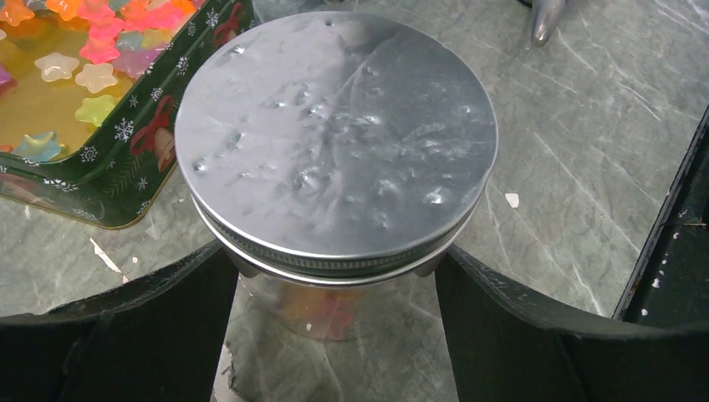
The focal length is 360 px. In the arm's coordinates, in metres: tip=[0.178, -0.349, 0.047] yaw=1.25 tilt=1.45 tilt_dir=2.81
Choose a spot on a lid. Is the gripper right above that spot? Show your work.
Lid: pixel (335, 129)
Going straight down, the gripper lands at: (338, 245)
Error right in the image ≈ -0.007 m
Error up in the image ≈ 0.000 m
Image right, in the arm's axes = (cos(yaw), sin(yaw)) = (cos(1.25), sin(1.25)) = (0.315, 0.949)
Image up, in the arm's axes = (-sin(yaw), cos(yaw)) = (-0.949, 0.315)
Move = error right × image right + error up × image up = -0.007 × (0.315, 0.949) + 0.000 × (-0.949, 0.315) = (-0.002, -0.007) m
Goal = tip + move = (0.178, -0.349) + (-0.002, -0.007) = (0.176, -0.356) m
Length of the move = √((-0.002)² + (-0.007)²) = 0.007 m
Lined up (within 0.02 m)? 0.007 < 0.02, so yes
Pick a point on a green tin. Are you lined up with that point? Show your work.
Green tin: pixel (99, 186)
Going straight down, the gripper lands at: (338, 245)
Error right in the image ≈ -0.102 m
Error up in the image ≈ 0.021 m
Image right, in the arm's axes = (cos(yaw), sin(yaw)) = (cos(1.25), sin(1.25)) = (0.315, 0.949)
Image up, in the arm's axes = (-sin(yaw), cos(yaw)) = (-0.949, 0.315)
Move = error right × image right + error up × image up = -0.102 × (0.315, 0.949) + 0.021 × (-0.949, 0.315) = (-0.052, -0.090) m
Goal = tip + move = (0.178, -0.349) + (-0.052, -0.090) = (0.126, -0.439) m
Length of the move = √((-0.052)² + (-0.090)²) = 0.104 m
Lined up (within 0.02 m)? 0.104 ≥ 0.02, so no
